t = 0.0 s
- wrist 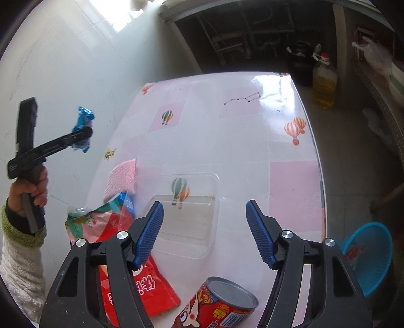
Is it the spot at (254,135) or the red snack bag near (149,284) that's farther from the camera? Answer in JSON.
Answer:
{"value": "spot at (254,135)"}
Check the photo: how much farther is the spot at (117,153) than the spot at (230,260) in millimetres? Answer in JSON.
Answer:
{"value_mm": 200}
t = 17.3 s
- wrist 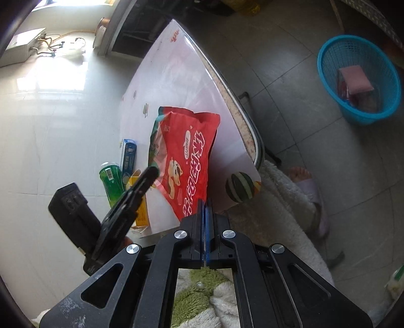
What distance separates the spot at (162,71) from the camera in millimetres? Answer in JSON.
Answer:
{"value_mm": 304}
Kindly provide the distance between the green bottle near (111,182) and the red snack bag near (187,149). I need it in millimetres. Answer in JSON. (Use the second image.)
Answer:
{"value_mm": 327}
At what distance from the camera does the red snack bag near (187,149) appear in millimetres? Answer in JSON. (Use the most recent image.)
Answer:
{"value_mm": 154}
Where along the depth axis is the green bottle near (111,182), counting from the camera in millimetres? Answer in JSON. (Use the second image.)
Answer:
{"value_mm": 366}
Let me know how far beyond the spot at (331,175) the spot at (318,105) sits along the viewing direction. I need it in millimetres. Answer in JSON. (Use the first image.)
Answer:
{"value_mm": 184}
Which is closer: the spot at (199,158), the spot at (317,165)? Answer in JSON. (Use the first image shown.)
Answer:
{"value": "spot at (317,165)"}
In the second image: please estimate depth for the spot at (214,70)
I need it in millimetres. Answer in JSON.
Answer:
{"value_mm": 171}
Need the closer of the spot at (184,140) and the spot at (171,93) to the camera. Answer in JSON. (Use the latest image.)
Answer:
{"value": "spot at (184,140)"}
